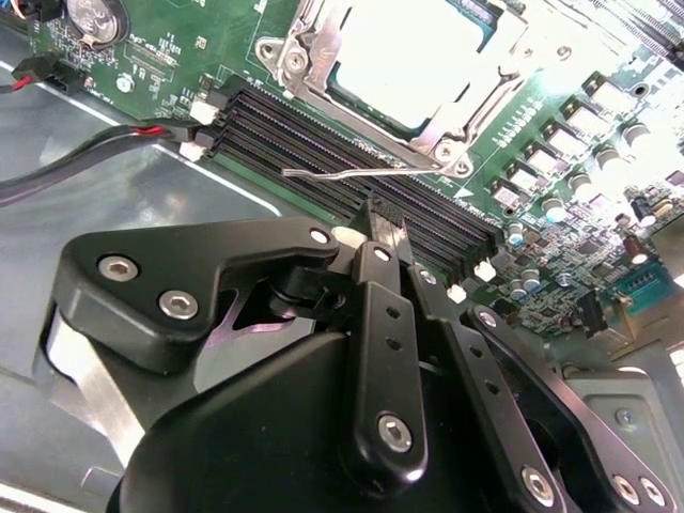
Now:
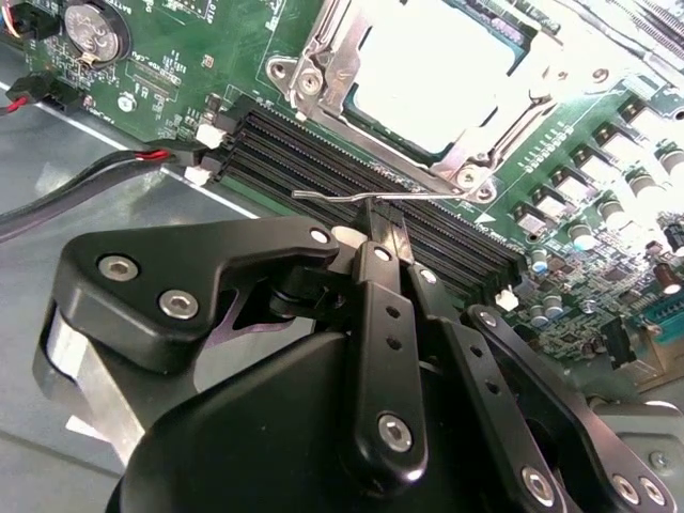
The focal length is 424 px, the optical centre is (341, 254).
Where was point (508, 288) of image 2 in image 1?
[486, 259]
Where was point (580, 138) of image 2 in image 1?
[549, 113]
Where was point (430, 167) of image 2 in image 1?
[409, 142]
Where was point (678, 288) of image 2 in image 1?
[644, 257]
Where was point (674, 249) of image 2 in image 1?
[640, 220]
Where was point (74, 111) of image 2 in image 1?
[75, 92]
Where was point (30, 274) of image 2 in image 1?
[34, 237]
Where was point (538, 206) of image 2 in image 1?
[511, 180]
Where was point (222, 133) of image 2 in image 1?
[215, 110]
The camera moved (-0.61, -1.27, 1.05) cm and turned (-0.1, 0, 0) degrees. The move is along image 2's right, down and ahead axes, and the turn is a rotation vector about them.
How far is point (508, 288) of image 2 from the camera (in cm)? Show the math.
Same point in image 1: (486, 259)
Lens distortion: small
Corrected for the turn = (486, 259) rotated by (0.1, 0, 0) degrees = (486, 258)
Disparity in y = 258 - 288 = -30 px
Pixels from centre = 258 - 254 = 4 px
Depth = (focal length · move down - pixels from centre · move ahead) / disparity = (424 · (-1.27) - 4 · 1.05) / (-30) = (-538.48 - 4.2) / (-30) = -542.68 / (-30) = 18.1 cm
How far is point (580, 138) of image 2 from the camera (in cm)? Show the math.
Same point in image 1: (549, 113)
Lens distortion: small
Corrected for the turn = (549, 113) rotated by (0.1, 0, 0) degrees = (549, 112)
Disparity in x = 549 - 580 = -31 px
Pixels from centre = 549 - 341 = 208 px
Depth = (focal length · move right - pixels from centre · move ahead) / disparity = (424 · (-0.61) - 208 · 1.05) / (-31) = (-258.64 - 218.4) / (-31) = -477.04 / (-31) = 15.4 cm
